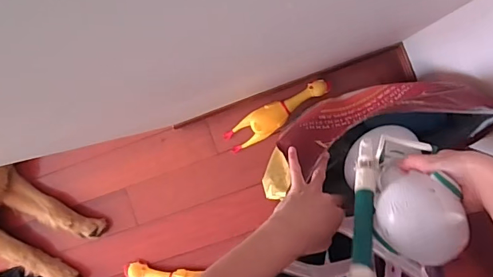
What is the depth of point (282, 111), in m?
1.134
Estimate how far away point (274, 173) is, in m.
0.665
